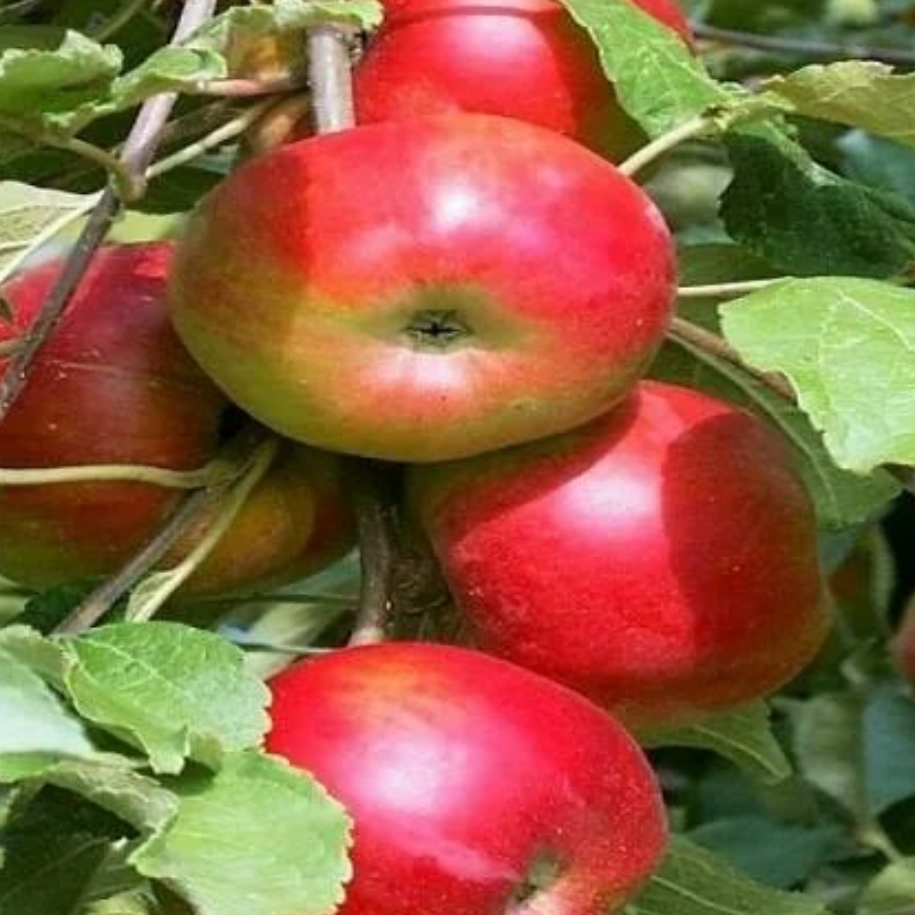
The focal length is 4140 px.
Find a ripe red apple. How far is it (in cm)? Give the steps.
Location: (425, 286)
Edge pixels: (173, 295), (672, 277)
Span in pixels = √((672 − 173)² + (295 − 277)²) = 499 px
Physical span ≈ 8.0 cm
Depth = focal length × physical span / span in pixels = 4140 × 8.0 / 499 = 66.4 cm
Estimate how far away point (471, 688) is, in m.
0.654
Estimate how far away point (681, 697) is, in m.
0.695
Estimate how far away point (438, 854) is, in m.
0.639
